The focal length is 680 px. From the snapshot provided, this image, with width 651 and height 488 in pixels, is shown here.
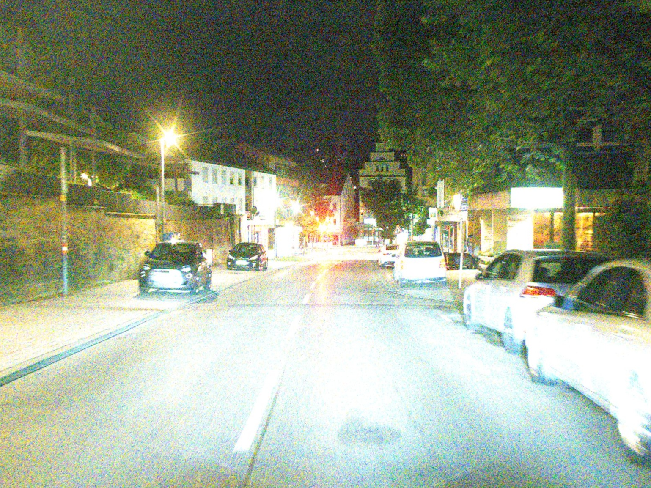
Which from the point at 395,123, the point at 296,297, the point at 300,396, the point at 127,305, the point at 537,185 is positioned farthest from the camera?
the point at 537,185

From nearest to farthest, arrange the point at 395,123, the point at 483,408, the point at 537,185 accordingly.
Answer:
the point at 483,408
the point at 395,123
the point at 537,185

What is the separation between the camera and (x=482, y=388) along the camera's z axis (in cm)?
728

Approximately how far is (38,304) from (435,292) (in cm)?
1129

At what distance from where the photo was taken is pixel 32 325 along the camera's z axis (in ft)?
40.0

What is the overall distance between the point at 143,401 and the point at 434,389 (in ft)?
9.77

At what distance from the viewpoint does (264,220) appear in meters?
80.2

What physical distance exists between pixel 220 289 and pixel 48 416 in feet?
55.1

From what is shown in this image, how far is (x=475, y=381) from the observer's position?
7.63 m

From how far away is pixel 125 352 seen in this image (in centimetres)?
1000

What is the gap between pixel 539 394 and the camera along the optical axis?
6.98m

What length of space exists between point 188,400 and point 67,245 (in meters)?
13.5

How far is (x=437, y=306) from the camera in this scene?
16.7 metres

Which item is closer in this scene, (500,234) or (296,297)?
(296,297)

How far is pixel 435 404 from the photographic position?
21.5ft

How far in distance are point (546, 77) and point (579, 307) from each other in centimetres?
734

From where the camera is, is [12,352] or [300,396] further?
[12,352]

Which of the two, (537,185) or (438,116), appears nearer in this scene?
(438,116)

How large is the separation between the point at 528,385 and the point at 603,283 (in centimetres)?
157

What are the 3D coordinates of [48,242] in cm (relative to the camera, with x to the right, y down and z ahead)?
(-736, -3, 1843)

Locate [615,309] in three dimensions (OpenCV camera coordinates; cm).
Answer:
(248, 54, 577)

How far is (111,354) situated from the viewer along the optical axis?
9.81 metres

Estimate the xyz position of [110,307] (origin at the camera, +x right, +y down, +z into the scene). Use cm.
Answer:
(-499, 141, 1603)
